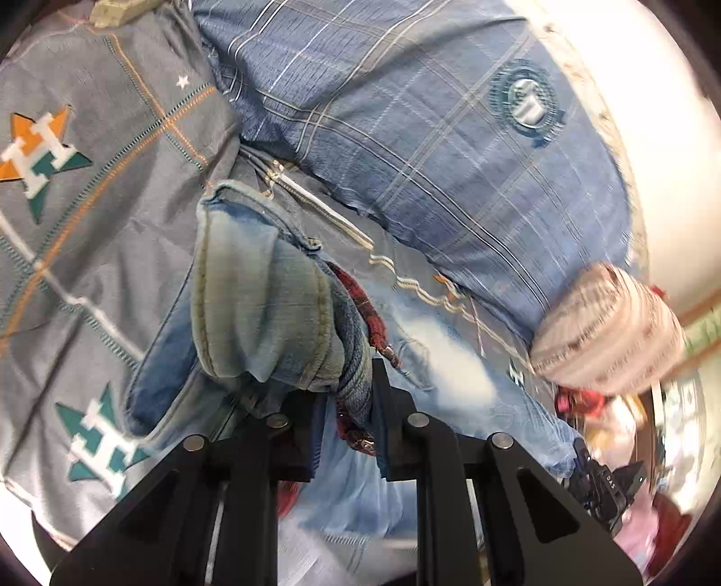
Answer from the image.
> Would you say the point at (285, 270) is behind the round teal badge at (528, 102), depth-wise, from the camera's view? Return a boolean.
false
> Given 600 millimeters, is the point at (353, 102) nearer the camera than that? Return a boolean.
true
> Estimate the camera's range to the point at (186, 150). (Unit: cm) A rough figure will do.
22 centimeters
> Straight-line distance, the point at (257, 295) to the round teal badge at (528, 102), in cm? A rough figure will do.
45 centimeters
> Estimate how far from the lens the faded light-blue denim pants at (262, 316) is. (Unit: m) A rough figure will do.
0.08 meters
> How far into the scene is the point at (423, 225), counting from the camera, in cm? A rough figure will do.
43 centimeters
